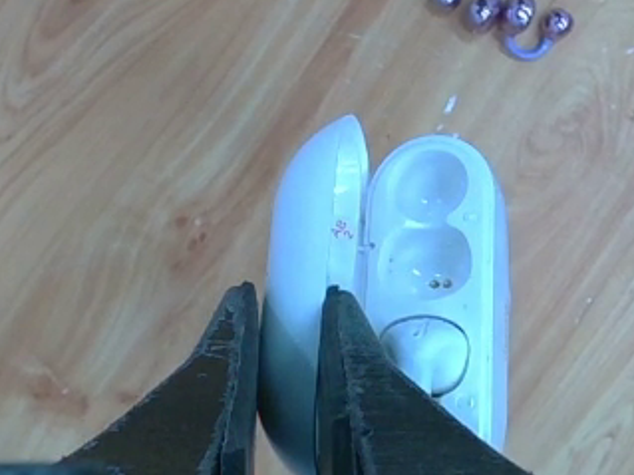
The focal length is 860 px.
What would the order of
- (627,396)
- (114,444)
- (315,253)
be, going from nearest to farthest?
(114,444), (315,253), (627,396)

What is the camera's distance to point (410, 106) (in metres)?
0.367

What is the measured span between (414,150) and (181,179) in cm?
22.5

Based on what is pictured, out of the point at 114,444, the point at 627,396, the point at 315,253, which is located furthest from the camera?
the point at 627,396

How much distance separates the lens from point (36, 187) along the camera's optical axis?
0.373 meters

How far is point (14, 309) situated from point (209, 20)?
0.151 m

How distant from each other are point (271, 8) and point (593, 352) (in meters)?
0.200

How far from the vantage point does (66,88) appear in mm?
374

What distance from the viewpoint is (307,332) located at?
0.135 meters

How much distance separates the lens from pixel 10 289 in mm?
372

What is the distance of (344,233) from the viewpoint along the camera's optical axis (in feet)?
0.479

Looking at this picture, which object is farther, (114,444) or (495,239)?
(495,239)

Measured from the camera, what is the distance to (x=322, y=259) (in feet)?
0.461

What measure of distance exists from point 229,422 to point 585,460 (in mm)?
304

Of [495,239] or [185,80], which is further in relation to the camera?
[185,80]

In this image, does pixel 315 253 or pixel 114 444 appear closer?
pixel 114 444

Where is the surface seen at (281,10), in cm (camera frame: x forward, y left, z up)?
(37.1, 1.6, 9.9)

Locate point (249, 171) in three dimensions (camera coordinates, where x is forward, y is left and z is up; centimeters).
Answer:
(36.9, 2.9, 2.8)

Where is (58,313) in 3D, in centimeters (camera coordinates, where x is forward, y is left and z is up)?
(37.1, 11.2, -3.2)

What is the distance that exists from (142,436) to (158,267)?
29.0 centimetres

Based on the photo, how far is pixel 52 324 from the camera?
0.371 m

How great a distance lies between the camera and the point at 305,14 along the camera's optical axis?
0.370 metres

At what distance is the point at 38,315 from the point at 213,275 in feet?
0.257
